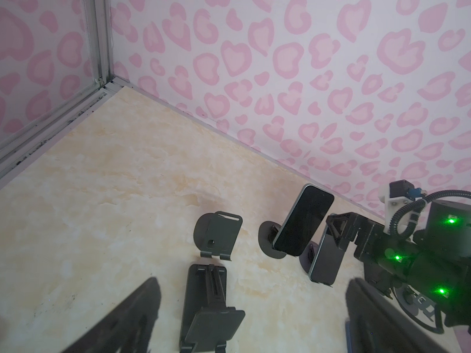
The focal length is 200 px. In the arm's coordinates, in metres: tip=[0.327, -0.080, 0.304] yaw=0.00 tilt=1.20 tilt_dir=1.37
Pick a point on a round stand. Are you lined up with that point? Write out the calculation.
Round stand: at (267, 234)
Going straight down, the gripper lands at: (161, 331)
Gap right in the image ≈ 0.189 m
Gap up in the image ≈ 0.177 m
Image right, in the arm's axes = (cos(yaw), sin(yaw)) = (cos(0.00), sin(0.00)) = (1.000, 0.000)
Image up, in the arm's axes = (-sin(yaw), cos(yaw)) = (0.000, 1.000)
Move = gap right × image right + gap up × image up = 0.189 × (1.000, 0.000) + 0.177 × (0.000, 1.000) = (0.189, 0.177) m
Target = tip + move = (0.327, -0.080) + (0.189, 0.177) = (0.516, 0.097) m
Distance to move = √(0.189² + 0.177²) = 0.259 m
Lined up (within 0.02 m)? 0.259 ≥ 0.02, so no
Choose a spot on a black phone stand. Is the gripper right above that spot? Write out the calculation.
Black phone stand: at (210, 321)
Going straight down, the gripper lands at: (161, 331)
Gap right in the image ≈ 0.048 m
Gap up in the image ≈ 0.007 m
Image right, in the arm's axes = (cos(yaw), sin(yaw)) = (cos(0.00), sin(0.00)) = (1.000, 0.000)
Image up, in the arm's axes = (-sin(yaw), cos(yaw)) = (0.000, 1.000)
Move = gap right × image right + gap up × image up = 0.048 × (1.000, 0.000) + 0.007 × (0.000, 1.000) = (0.048, 0.007) m
Target = tip + move = (0.327, -0.080) + (0.048, 0.007) = (0.375, -0.073) m
Distance to move = √(0.048² + 0.007²) = 0.049 m
Lined up (within 0.02 m)? 0.049 ≥ 0.02, so no
